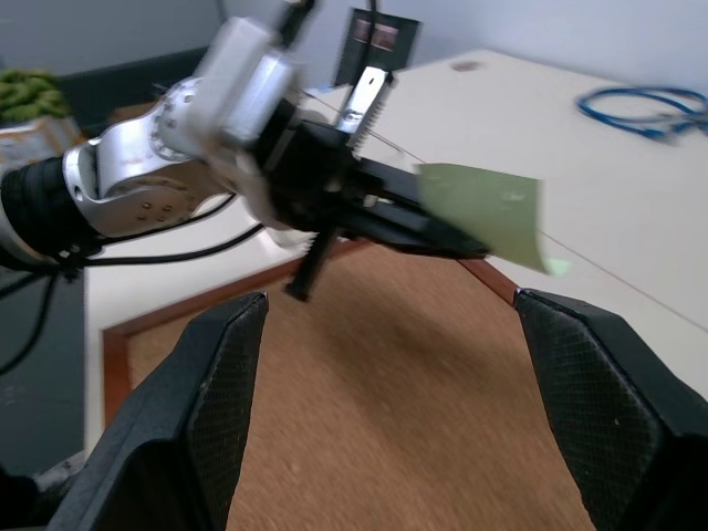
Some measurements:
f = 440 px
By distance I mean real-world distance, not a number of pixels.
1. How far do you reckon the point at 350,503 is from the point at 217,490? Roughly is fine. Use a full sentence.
The actual distance between the point at 350,503 and the point at 217,490 is close to 7 in.
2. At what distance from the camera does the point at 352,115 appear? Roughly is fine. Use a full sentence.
The distance between the lens and the point at 352,115 is 8 in.
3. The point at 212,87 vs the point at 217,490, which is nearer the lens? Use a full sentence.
Between the point at 212,87 and the point at 217,490, the lens is nearest to the point at 217,490.
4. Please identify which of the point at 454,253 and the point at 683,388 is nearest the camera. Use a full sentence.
Comparing the point at 454,253 with the point at 683,388, the nearer to the camera is the point at 683,388.
